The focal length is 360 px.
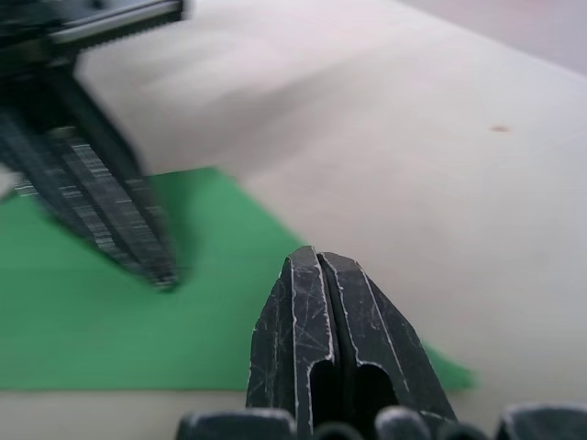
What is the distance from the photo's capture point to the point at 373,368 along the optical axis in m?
0.059

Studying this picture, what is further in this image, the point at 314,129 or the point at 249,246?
the point at 314,129

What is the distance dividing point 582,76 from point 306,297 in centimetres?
19.1

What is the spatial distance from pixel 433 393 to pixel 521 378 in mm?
42

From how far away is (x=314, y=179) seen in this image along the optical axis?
128 millimetres

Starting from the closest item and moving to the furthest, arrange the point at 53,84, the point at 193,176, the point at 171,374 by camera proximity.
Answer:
the point at 171,374, the point at 53,84, the point at 193,176

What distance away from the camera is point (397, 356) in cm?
6.1

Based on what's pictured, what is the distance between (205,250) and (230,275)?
0.51 inches

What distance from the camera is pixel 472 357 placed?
86mm

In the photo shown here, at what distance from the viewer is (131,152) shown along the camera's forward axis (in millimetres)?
108

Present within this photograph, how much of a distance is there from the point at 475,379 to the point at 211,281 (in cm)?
7.2

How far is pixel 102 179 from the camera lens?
0.331ft

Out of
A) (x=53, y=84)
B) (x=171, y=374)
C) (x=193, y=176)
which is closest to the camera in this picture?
(x=171, y=374)

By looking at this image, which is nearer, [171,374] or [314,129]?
[171,374]

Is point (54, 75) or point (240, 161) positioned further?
point (240, 161)

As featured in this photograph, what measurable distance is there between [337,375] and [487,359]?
4.8 cm

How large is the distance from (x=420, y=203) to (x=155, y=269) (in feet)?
0.281

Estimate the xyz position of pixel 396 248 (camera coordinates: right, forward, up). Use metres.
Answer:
(0.031, 0.108, -0.010)

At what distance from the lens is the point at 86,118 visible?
0.345 ft

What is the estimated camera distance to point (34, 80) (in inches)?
4.12

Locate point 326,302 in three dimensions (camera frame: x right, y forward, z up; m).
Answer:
(0.006, 0.071, -0.017)

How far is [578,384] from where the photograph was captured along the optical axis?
0.083 metres

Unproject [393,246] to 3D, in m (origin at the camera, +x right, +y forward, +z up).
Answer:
(0.030, 0.109, -0.009)
